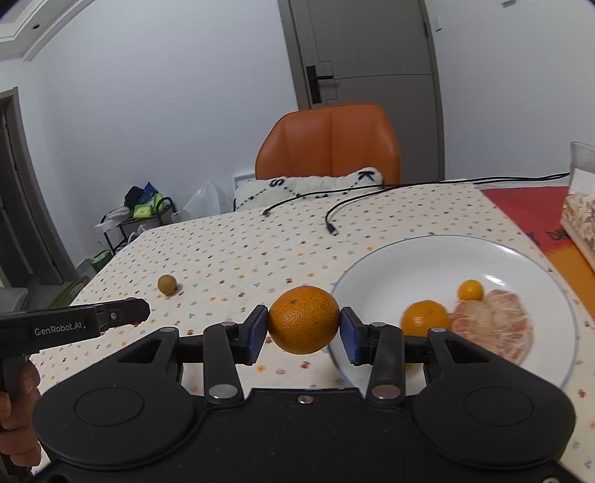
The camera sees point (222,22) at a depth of 1.23 m.
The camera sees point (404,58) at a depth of 1.30 m.
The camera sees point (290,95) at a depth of 1.48 m.
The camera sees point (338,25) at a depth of 1.23 m.
